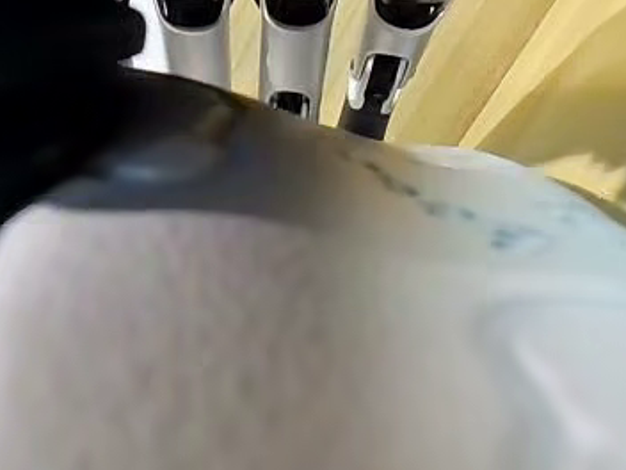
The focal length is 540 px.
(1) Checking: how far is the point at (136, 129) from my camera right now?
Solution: 6.4 centimeters
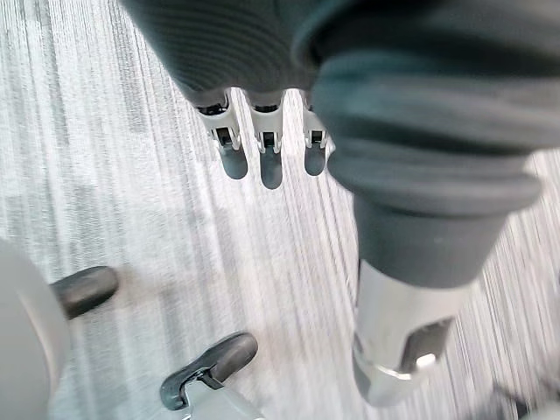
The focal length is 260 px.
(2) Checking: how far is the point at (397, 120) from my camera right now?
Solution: 5.0 centimeters
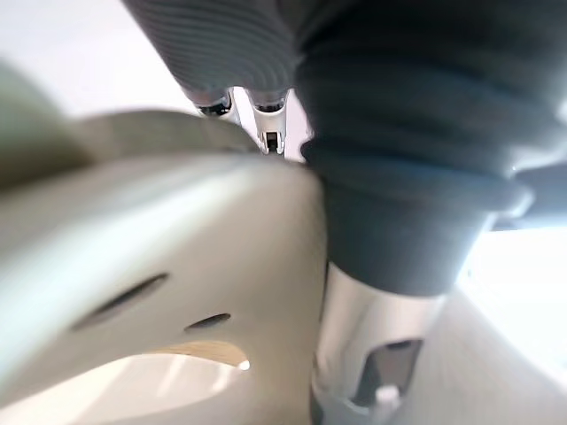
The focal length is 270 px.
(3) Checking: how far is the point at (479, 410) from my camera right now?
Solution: 6.1 centimeters
